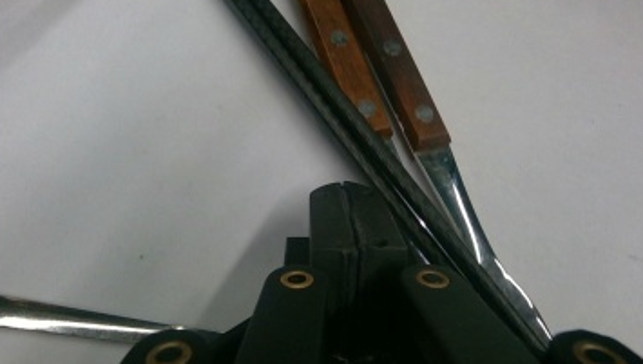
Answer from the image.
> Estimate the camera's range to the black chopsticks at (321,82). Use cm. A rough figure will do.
Somewhere near 12 centimetres.
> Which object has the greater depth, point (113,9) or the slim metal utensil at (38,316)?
Point (113,9), it's more distant.
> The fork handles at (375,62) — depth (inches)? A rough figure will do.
Around 5 inches.
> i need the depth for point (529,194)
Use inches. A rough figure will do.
About 5 inches from the camera.
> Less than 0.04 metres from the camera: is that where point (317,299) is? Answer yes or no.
no
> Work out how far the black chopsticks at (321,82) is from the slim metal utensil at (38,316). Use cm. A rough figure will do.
The distance is about 10 centimetres.
